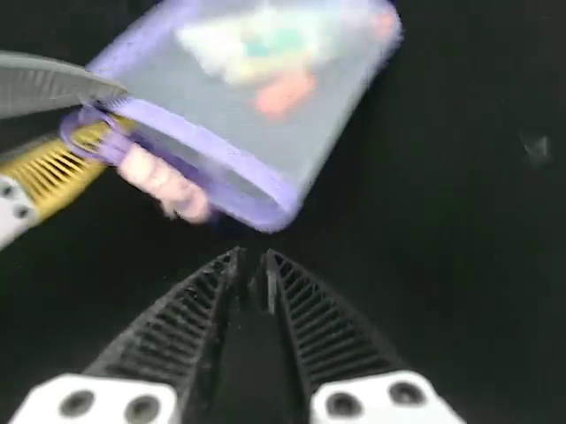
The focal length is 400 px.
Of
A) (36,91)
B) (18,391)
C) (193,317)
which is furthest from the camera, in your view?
(18,391)

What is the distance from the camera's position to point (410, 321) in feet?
0.989

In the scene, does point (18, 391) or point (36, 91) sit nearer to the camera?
point (36, 91)

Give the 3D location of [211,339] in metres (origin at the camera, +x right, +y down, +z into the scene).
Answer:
(-0.016, 0.032, 0.097)

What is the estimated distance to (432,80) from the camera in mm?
312

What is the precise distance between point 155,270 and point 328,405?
8.98 inches

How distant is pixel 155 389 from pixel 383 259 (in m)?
0.250

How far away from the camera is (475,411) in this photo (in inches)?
12.01

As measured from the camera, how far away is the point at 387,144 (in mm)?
306

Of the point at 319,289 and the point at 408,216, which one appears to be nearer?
the point at 319,289

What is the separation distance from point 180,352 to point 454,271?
0.889 feet

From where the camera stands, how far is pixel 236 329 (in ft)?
0.928

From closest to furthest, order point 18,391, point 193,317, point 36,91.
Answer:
1. point 193,317
2. point 36,91
3. point 18,391

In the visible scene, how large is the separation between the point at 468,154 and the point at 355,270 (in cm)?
12.7

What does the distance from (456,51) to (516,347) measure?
0.768 feet

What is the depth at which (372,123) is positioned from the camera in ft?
1.000

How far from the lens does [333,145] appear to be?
0.301m

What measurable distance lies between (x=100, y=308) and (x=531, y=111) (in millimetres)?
357

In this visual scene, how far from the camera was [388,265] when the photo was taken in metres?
0.301

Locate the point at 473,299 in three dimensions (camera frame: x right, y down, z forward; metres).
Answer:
(0.149, 0.072, 0.308)

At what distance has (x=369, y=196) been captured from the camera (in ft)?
0.991

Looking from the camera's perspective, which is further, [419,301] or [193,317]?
[419,301]

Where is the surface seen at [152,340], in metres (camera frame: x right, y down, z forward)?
(-0.027, 0.030, 0.088)
